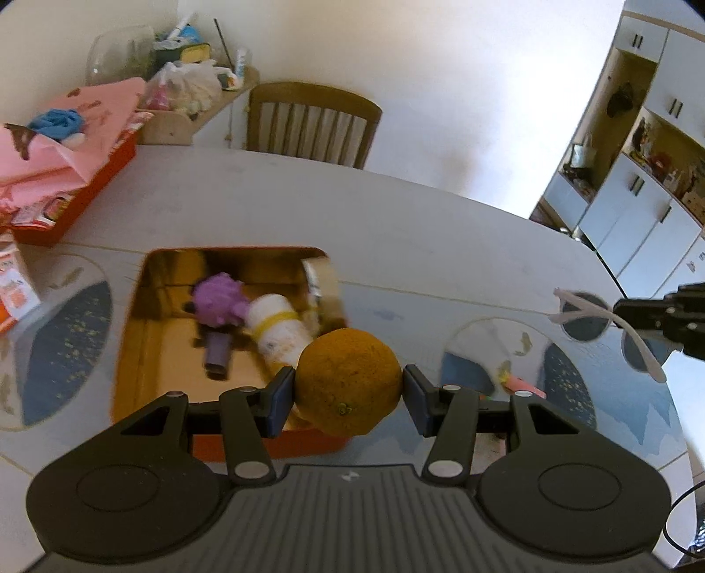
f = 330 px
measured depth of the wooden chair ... 106.9 cm
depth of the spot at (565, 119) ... 103.1 cm
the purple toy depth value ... 27.4 cm
